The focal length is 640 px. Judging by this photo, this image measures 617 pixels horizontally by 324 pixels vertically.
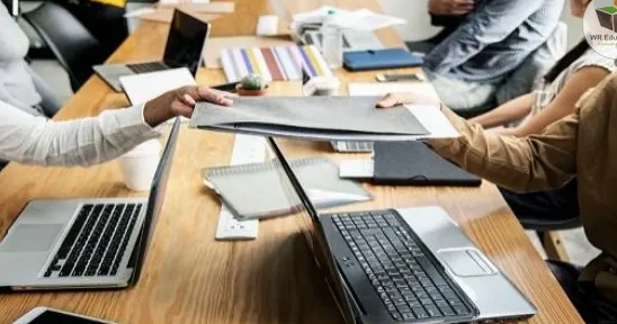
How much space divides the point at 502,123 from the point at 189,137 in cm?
115

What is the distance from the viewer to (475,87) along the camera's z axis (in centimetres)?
251

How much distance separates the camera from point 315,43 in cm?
226

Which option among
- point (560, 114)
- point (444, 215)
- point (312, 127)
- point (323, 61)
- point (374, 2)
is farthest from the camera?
point (374, 2)

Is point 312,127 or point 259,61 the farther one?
point 259,61

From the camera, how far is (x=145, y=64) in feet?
7.04

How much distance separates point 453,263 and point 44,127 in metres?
0.85

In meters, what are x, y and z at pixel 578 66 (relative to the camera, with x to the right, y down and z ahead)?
(0.69, -0.24, 1.65)

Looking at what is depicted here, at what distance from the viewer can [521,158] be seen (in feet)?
4.22

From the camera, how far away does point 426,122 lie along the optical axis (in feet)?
3.40

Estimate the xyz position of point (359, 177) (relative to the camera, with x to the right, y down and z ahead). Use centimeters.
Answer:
(11, 3, 133)

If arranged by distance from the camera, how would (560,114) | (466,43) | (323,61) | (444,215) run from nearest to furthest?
(444,215) → (560,114) → (323,61) → (466,43)

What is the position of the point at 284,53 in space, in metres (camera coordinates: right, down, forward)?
(-0.08, -0.37, 2.18)

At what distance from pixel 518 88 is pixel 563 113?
0.83 m

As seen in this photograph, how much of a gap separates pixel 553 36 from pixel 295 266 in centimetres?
185

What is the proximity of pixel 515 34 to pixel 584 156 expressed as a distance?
4.15ft

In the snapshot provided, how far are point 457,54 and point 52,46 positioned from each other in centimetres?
151

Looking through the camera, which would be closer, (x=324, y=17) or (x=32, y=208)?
(x=32, y=208)

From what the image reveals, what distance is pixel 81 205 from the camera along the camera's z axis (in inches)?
47.4

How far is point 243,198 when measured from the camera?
1.23 metres

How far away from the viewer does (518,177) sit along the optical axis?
1287 millimetres

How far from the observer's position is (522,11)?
2.35 meters

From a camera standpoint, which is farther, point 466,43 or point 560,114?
point 466,43
